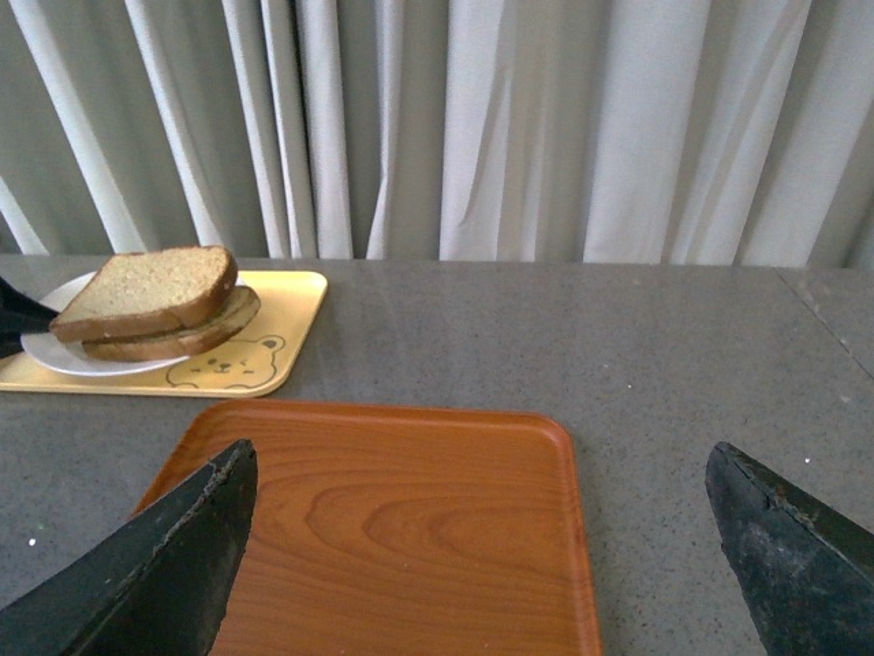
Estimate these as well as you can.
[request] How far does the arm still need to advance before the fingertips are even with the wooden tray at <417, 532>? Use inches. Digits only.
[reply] 6.9
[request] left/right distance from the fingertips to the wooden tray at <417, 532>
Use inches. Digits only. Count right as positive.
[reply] -0.9
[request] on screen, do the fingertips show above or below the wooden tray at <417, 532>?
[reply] above
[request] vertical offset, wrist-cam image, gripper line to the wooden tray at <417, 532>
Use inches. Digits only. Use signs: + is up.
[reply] -9.1
